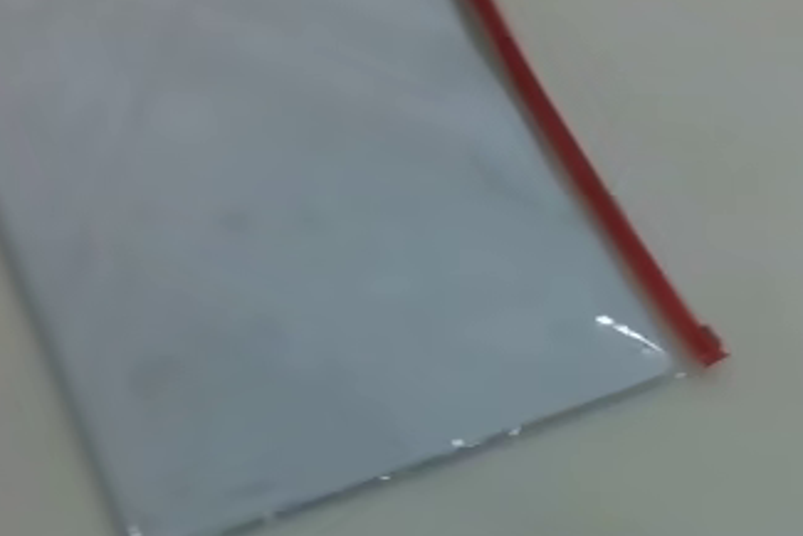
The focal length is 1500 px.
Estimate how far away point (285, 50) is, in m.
0.639
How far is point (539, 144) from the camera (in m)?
0.627
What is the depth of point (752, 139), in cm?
64.2
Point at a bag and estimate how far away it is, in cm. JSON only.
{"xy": [275, 198], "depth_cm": 59.8}
